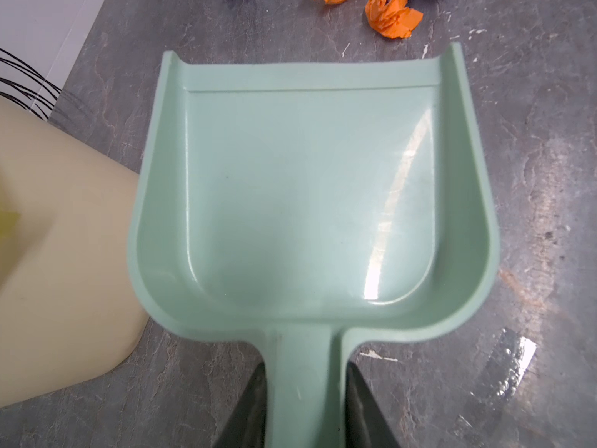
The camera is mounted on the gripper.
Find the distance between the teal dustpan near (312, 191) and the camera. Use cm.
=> about 12.7 cm
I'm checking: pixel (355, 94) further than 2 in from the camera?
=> yes
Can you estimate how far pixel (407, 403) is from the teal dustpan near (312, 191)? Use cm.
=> about 14.8 cm
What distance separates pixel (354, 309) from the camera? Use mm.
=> about 115 mm
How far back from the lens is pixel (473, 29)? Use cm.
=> about 21.5 cm
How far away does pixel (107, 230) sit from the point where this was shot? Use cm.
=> about 19.8 cm
